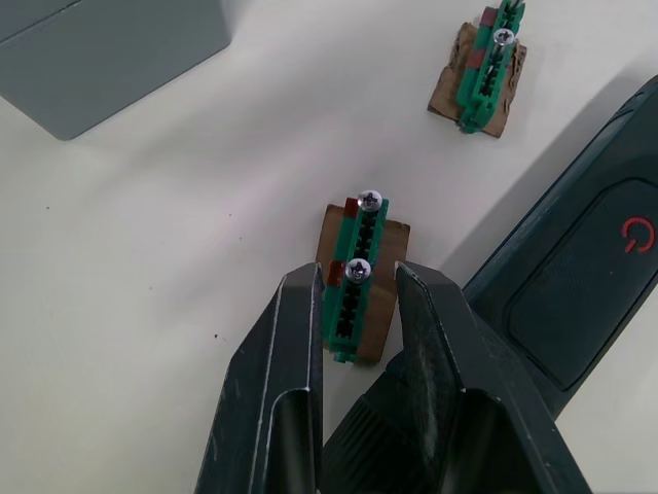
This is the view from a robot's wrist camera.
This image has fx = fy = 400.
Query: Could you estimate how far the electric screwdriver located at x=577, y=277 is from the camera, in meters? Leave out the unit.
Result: 0.101
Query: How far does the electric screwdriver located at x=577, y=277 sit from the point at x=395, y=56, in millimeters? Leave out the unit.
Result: 100
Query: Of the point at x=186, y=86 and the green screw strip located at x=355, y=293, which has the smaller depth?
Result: green screw strip located at x=355, y=293
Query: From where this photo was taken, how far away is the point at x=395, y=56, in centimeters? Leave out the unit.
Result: 15.1
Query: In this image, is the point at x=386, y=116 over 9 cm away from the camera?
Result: Yes.
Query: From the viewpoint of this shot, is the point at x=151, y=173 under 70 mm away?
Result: No.
